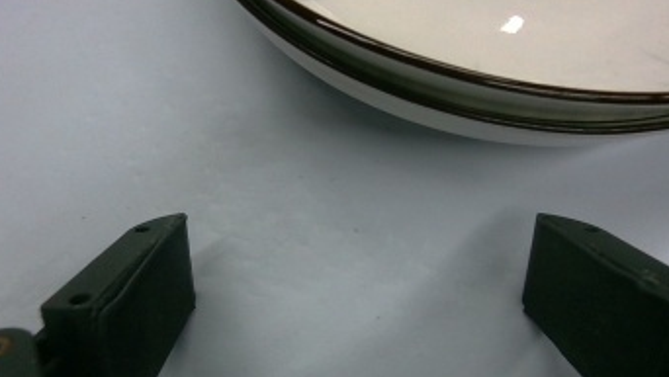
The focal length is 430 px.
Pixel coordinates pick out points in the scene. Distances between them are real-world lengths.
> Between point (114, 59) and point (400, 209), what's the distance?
Around 97 mm.
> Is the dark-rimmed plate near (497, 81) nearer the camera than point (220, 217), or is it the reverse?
The dark-rimmed plate near (497, 81).
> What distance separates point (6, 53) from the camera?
Around 130 mm.
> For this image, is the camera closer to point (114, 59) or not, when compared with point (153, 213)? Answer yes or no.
No.
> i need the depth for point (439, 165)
Around 116 mm.
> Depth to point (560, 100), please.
Around 73 mm.
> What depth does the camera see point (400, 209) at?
Around 110 mm.
